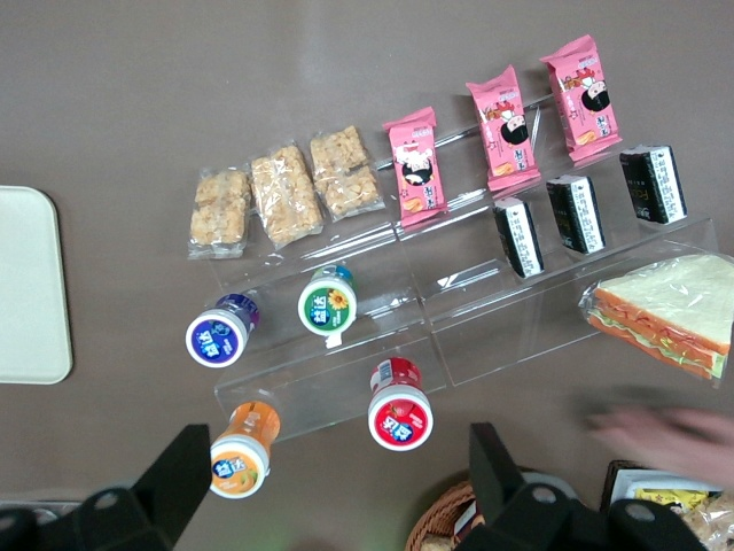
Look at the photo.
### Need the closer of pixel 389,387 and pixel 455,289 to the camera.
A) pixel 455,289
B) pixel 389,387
B

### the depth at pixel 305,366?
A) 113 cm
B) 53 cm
B

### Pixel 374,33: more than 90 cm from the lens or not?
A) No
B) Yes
A

